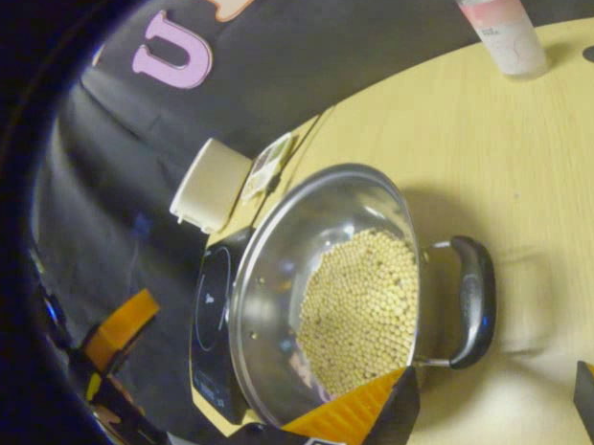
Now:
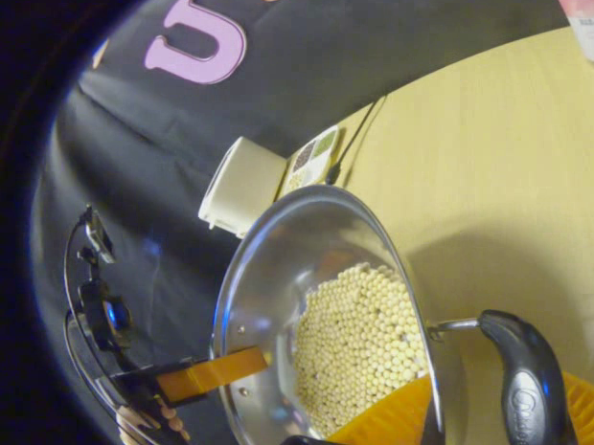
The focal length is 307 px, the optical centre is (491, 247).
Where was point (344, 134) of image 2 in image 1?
[295, 142]
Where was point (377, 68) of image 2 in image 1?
[326, 79]
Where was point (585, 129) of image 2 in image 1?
[471, 152]
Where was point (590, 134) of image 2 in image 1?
[474, 157]
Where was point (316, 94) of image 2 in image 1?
[274, 101]
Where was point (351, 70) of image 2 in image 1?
[302, 80]
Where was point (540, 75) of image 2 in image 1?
[457, 89]
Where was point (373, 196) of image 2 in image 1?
hidden
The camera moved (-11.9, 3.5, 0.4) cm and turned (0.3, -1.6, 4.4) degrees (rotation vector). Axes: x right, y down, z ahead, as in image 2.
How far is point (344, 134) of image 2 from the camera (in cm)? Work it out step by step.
Same point in image 1: (295, 142)
Lens distortion: too large to triangulate
Depth by eye ~ 52.0 cm
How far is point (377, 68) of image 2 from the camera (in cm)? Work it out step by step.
Same point in image 1: (326, 79)
Lens distortion: too large to triangulate
Depth by eye ~ 43.7 cm
